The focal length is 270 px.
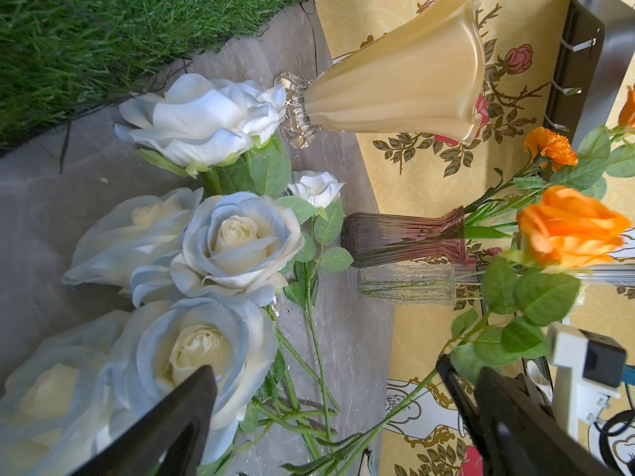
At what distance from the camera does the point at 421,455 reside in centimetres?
69.8

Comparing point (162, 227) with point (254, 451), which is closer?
point (162, 227)

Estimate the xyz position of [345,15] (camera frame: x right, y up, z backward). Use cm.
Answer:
(5.2, 38.1, -47.1)

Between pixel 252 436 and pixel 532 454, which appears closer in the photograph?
pixel 532 454

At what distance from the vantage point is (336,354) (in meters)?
0.467

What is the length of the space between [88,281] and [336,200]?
26.0cm

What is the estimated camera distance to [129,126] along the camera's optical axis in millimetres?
184

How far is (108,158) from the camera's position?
0.179 m

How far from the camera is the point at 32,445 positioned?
0.134 metres

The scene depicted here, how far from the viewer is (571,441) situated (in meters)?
0.059

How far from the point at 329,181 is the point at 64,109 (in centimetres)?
23.5

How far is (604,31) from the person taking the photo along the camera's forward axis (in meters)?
0.276

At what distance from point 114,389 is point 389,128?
1.023ft

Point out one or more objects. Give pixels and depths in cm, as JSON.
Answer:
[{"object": "pale blue roses", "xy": [239, 238], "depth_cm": 17.2}]

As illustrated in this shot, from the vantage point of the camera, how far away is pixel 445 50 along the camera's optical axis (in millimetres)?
225

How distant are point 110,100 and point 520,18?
579 millimetres

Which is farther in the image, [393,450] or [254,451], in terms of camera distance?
[393,450]

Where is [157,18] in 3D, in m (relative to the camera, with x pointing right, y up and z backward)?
(-0.109, 0.142, -0.190)
